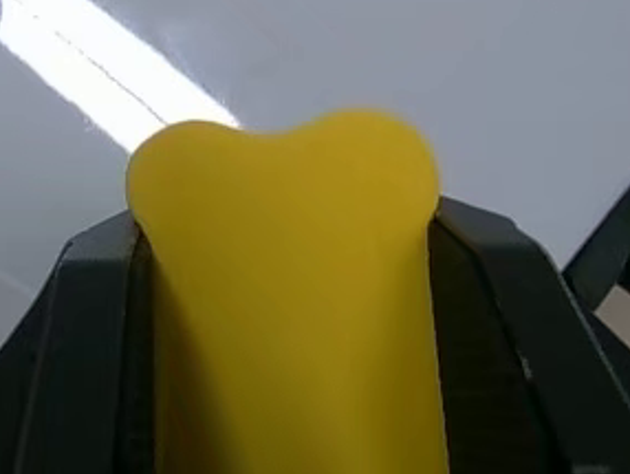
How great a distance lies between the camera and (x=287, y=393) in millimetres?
86

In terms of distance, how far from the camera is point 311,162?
9.3 centimetres

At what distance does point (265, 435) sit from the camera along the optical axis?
0.277 feet

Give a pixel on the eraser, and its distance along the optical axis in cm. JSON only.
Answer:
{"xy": [305, 358], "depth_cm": 8.7}

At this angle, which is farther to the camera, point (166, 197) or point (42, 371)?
point (166, 197)

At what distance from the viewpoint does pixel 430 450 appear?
86mm

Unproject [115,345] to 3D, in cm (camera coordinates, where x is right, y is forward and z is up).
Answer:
(-1.6, 6.9, -0.9)

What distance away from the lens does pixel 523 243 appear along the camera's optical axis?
0.280ft

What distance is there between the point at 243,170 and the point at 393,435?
0.030 m

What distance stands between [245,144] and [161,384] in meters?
0.027

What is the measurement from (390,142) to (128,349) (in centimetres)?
3.8

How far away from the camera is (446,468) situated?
0.282ft

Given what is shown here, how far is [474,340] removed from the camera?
0.080m

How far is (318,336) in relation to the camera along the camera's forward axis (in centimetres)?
8.8

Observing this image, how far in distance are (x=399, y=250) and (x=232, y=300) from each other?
0.018 metres

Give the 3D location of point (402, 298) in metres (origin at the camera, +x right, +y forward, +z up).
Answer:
(0.008, 0.090, -0.006)
